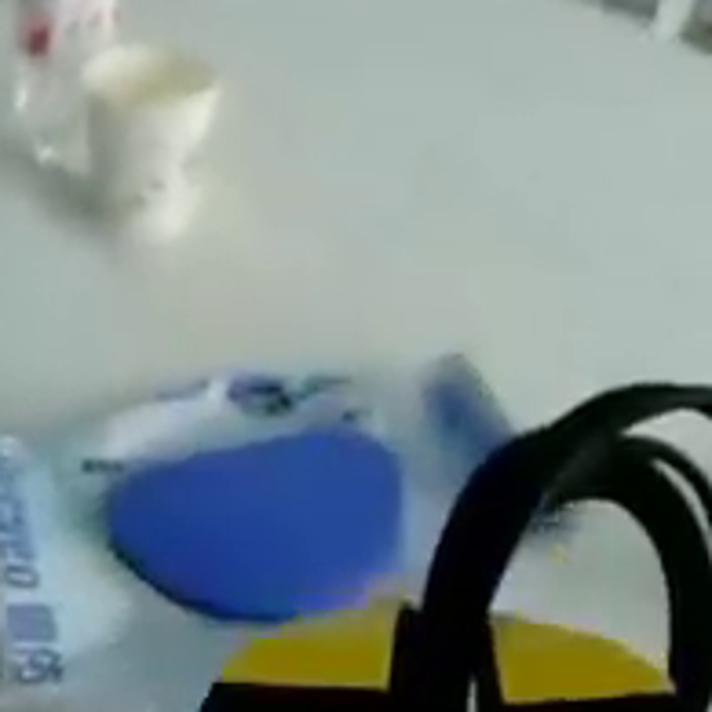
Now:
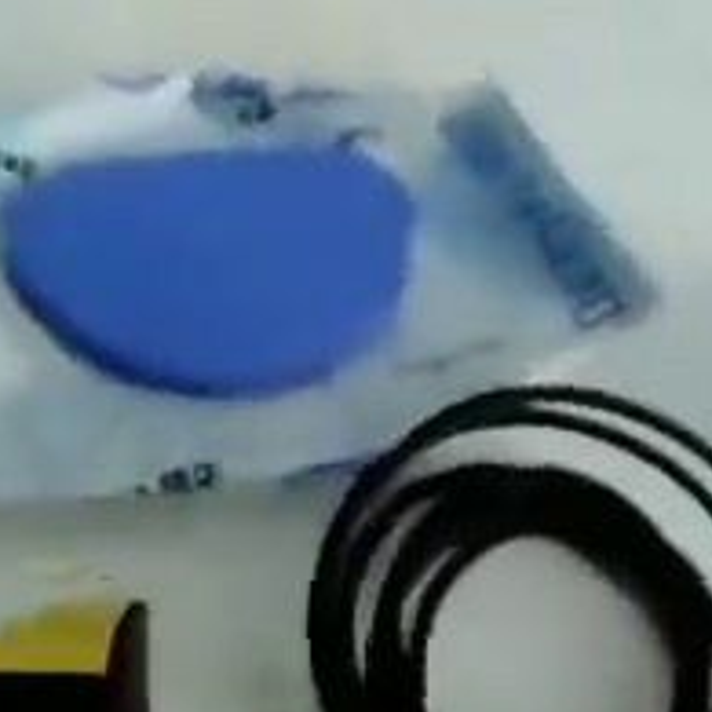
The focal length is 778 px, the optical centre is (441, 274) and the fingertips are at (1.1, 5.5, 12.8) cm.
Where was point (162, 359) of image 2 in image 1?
[233, 599]
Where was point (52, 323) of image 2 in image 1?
[152, 579]
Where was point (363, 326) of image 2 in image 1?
[374, 565]
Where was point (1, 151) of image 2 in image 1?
[94, 458]
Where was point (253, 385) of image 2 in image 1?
[301, 612]
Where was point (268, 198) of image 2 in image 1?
[293, 475]
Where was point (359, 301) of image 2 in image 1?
[368, 546]
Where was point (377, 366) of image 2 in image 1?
[389, 593]
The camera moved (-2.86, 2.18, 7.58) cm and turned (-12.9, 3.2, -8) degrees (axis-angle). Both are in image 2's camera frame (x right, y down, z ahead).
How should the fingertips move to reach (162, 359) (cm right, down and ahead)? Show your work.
In image 1: (233, 599)
Lens distortion: too large to triangulate
Depth ≈ 16.0 cm
Right of the camera ≈ -6.0 cm
Down from the camera ≈ 1.8 cm
Offset = (right, down, depth) − fingertips = (-6.0, 1.8, 16.0) − (1.1, 5.5, 12.8) = (-7.1, -3.7, 3.2) cm
Between the fingers? no
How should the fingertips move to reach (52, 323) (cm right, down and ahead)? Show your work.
In image 1: (152, 579)
Lens distortion: too large to triangulate
Depth ≈ 15.9 cm
Right of the camera ≈ -8.7 cm
Down from the camera ≈ 1.1 cm
Offset = (right, down, depth) − fingertips = (-8.7, 1.1, 15.9) − (1.1, 5.5, 12.8) = (-9.8, -4.4, 3.1) cm
Between the fingers? no
